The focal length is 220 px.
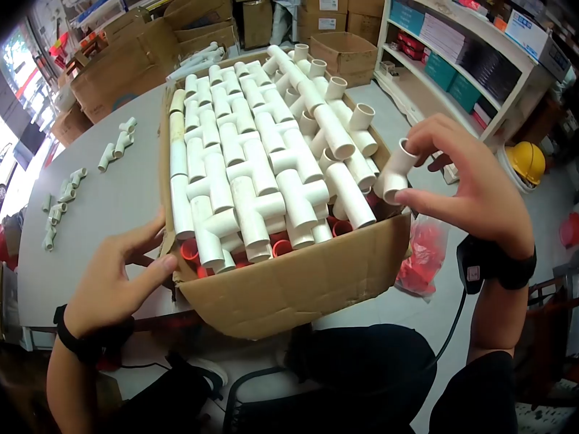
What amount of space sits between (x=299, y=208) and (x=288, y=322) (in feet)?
0.435

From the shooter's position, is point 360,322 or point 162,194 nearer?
point 162,194

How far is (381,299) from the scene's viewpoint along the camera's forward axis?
2.583 feet

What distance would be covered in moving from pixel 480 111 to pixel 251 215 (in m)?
1.292

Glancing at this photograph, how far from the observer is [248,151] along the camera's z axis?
240mm

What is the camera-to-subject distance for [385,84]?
1.265 meters

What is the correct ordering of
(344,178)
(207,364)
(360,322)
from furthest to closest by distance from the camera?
1. (360,322)
2. (207,364)
3. (344,178)

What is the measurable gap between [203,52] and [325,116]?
4.592 feet

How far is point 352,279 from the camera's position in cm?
22.3

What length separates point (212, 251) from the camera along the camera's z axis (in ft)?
0.644

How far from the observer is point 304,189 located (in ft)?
0.685

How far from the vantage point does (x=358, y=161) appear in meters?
0.222

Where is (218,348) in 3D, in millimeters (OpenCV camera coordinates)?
(-221, 402, 571)

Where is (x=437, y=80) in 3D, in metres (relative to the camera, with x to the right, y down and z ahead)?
(0.872, -0.818, 0.916)

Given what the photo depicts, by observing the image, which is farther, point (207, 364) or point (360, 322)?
point (360, 322)

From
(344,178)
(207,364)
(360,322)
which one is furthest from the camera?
(360,322)

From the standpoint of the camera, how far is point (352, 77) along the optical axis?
1219 mm

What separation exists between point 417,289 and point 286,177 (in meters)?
0.844

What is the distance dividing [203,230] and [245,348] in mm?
587

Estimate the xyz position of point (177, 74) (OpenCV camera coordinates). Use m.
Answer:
(-0.655, -0.822, 0.971)

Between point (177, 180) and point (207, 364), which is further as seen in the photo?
point (207, 364)

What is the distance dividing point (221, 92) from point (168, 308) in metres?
0.328

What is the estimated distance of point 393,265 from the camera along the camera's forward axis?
0.227m
